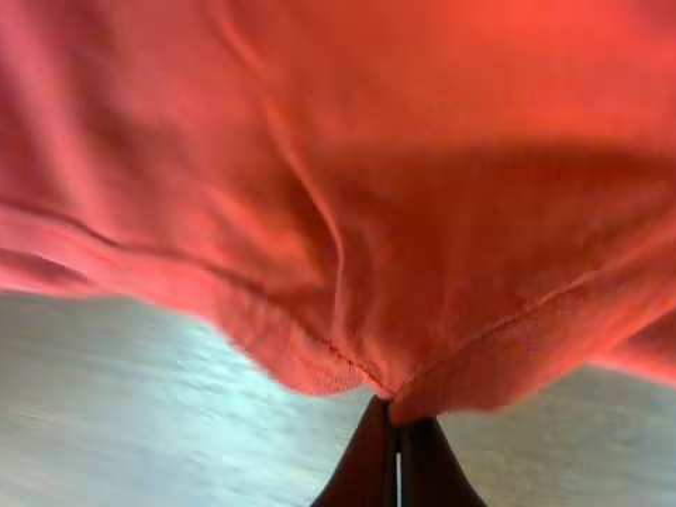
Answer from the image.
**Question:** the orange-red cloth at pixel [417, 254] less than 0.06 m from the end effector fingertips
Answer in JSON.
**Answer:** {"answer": true}

